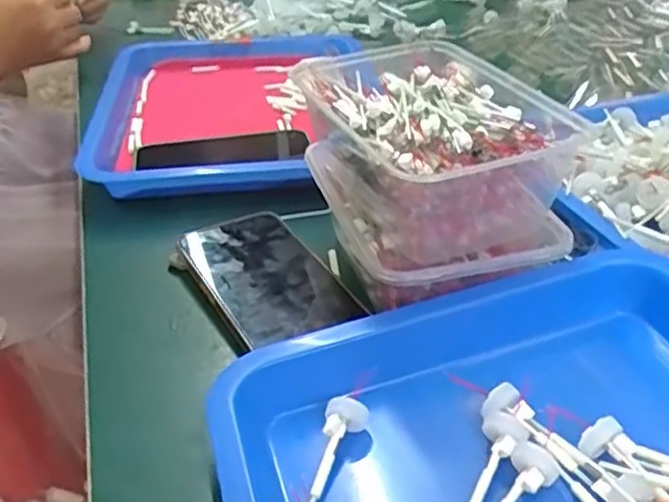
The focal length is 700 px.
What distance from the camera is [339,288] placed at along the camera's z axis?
453mm

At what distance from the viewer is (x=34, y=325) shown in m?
0.78

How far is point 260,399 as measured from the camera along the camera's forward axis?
35.5 centimetres

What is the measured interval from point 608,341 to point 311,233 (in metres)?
0.23

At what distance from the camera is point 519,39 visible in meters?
0.87

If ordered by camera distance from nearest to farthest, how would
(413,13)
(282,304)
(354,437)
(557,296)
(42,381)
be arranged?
(354,437)
(557,296)
(282,304)
(42,381)
(413,13)

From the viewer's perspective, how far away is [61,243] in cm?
78.5

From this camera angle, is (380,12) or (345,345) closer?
(345,345)

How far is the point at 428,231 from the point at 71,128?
73.0cm

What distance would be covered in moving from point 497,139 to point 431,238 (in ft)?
0.21

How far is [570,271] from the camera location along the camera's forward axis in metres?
0.38

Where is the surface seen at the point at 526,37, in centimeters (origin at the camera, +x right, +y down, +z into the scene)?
(23.8, -26.5, 87.1)

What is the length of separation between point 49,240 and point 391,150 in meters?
0.55

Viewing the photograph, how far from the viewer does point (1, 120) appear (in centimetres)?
87.1

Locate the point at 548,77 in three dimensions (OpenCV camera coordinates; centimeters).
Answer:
(23.3, -18.9, 76.4)

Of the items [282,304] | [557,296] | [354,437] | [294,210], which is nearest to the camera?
[354,437]

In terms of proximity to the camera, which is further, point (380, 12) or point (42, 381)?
point (380, 12)

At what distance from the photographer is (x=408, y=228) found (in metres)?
0.39

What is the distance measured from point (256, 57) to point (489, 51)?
0.894ft

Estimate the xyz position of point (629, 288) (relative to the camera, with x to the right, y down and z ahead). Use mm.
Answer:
(163, 20, 389)

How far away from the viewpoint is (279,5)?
0.99 m

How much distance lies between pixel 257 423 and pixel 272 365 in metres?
0.03

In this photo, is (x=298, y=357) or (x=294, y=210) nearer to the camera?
(x=298, y=357)
